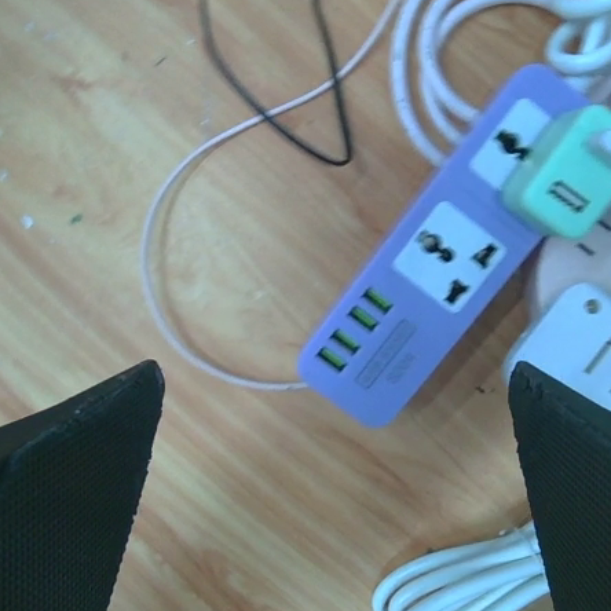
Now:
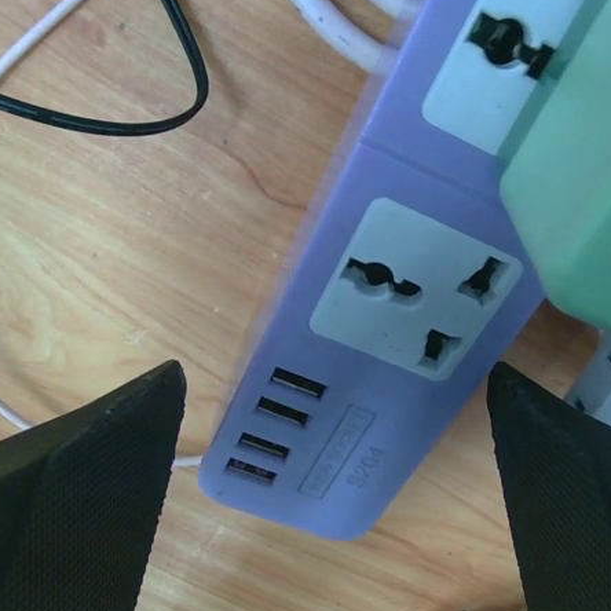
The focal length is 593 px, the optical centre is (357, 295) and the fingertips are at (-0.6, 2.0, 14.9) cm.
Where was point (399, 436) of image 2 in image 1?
[425, 348]
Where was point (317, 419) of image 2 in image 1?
[380, 326]
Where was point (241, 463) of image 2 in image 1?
[328, 351]
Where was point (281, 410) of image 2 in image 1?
[362, 317]
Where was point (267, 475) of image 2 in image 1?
[340, 364]
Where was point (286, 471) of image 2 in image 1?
[352, 363]
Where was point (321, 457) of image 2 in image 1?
[376, 356]
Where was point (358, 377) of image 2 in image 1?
[410, 302]
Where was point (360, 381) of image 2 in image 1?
[411, 305]
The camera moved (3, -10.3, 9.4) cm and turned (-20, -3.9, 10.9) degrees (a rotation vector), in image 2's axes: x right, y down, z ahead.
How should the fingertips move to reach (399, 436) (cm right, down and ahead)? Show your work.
Match in image 1: (425, 348)
Lens distortion: small
With the camera's turn undone = (425, 348) rotated by (20, 3.9, -10.9) degrees = (458, 119)
Disparity in y = 119 - 436 = -317 px
Pixels from centre = 119 - 295 = -176 px
Depth = (focal length * move down - pixels from centre * move ahead) / disparity = (593 * (-10.3) - (-176) * 9.4) / (-317) = (-6107.9 - (-1654.4)) / (-317) = -4453.5 / (-317) = 14.0 cm
Right of the camera = (x - centre x) * depth / focal length = (399 - 357) * 14.0 / 593 = 1.0 cm
Down from the camera = (y - centre y) * depth / focal length = (436 - 295) * 14.0 / 593 = 3.3 cm
Offset = (right, down, depth) - fingertips = (1.0, 3.3, 14.0) - (-0.6, 2.0, 14.9) = (1.6, 1.3, -0.9) cm
Would closing now pinch that exact spot? yes
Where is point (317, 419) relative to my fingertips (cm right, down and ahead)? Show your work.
Match in image 1: (380, 326)
Lens distortion: small
With the camera's turn undone = (380, 326) rotated by (20, 3.9, -10.9) degrees = (408, 105)
Disparity in y = 105 - 419 = -314 px
Pixels from centre = 105 - 295 = -190 px
Depth = (focal length * move down - pixels from centre * move ahead) / disparity = (593 * (-10.3) - (-190) * 9.4) / (-314) = (-6107.9 - (-1786)) / (-314) = -4321.9 / (-314) = 13.8 cm
Right of the camera = (x - centre x) * depth / focal length = (317 - 357) * 13.8 / 593 = -0.9 cm
Down from the camera = (y - centre y) * depth / focal length = (419 - 295) * 13.8 / 593 = 2.9 cm
Offset = (right, down, depth) - fingertips = (-0.9, 2.9, 13.8) - (-0.6, 2.0, 14.9) = (-0.3, 0.9, -1.1) cm
Would closing now pinch that exact spot? yes
